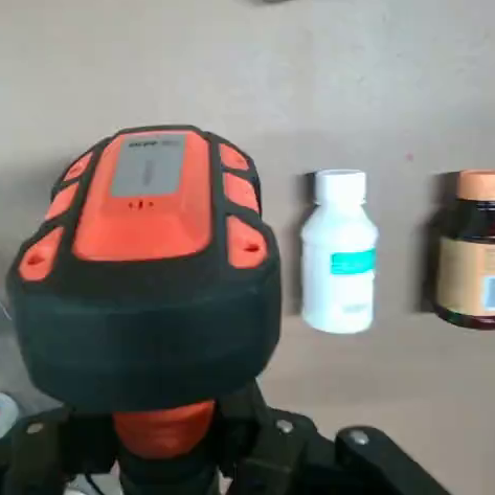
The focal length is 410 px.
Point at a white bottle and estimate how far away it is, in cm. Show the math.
Position in the image: (340, 261)
Opposite edges: (340, 170), (340, 333)
Size in pixels = 333 - 170 = 163 px
Actual size ≈ 10.0 cm
Depth = focal length * actual size / size in pixels = 410 * 10.0 / 163 = 25.2 cm
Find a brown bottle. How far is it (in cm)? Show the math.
Position in the image: (481, 254)
Opposite edges: (475, 327), (487, 171)
Size in pixels = sqrt((487 - 475)^2 + (327 - 171)^2) = 156 px
Actual size ≈ 9.9 cm
Depth = focal length * actual size / size in pixels = 410 * 9.9 / 156 = 26.0 cm
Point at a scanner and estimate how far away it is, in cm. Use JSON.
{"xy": [140, 212], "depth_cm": 9.2}
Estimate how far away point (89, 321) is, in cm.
7.1
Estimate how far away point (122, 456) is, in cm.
11.5
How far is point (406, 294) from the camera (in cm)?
29.5
